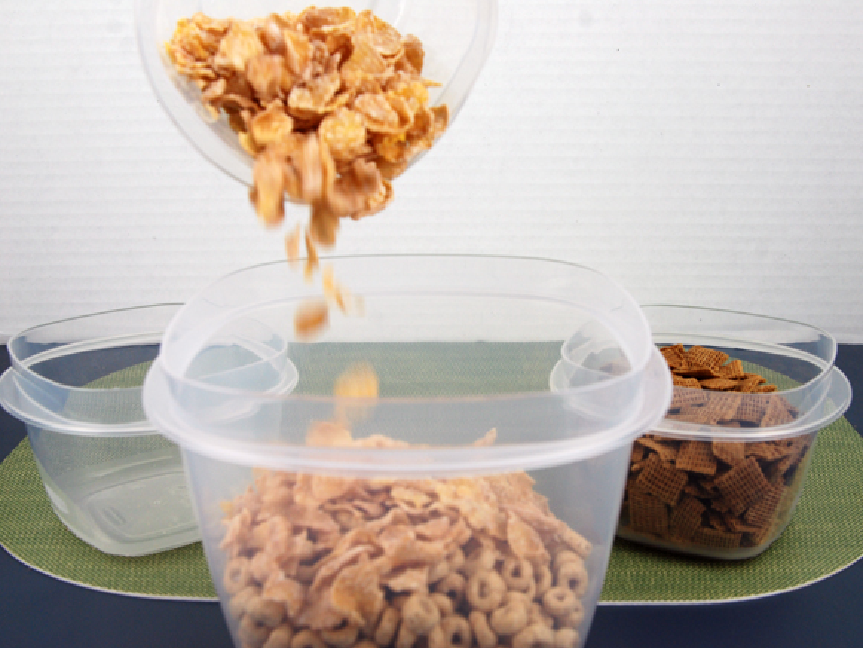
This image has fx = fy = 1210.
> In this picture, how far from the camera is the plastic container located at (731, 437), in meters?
0.633 meters
